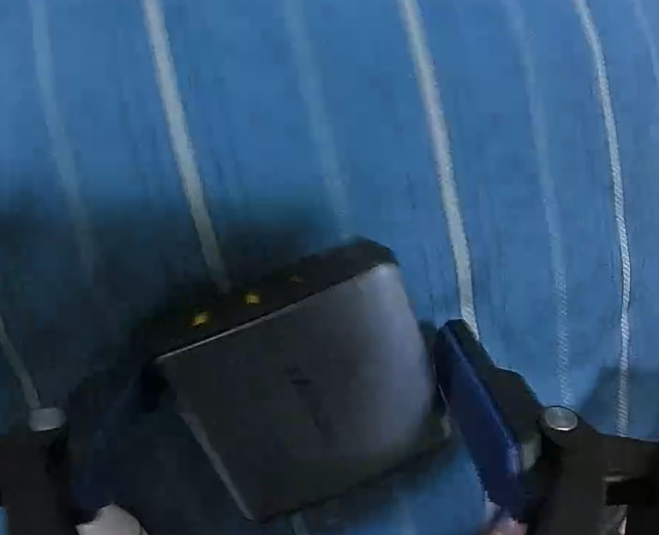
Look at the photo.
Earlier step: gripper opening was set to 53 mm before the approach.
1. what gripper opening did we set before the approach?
53 mm
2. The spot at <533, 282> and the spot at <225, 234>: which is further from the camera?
spot at <533, 282>
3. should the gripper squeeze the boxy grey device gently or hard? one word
Gently
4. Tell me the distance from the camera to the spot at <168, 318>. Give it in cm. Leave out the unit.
10.9
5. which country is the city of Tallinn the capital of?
Tallinn is the capital of Estonia.
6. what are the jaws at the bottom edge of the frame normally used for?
gripping and holding objects
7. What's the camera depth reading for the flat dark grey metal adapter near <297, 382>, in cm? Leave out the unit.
9.2
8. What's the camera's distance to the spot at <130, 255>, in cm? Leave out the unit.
10.5
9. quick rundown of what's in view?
A dark grey boxy device with yellow marks on its edge, a blue striped cloth, and the gripper's dark jaws with a blue pad.
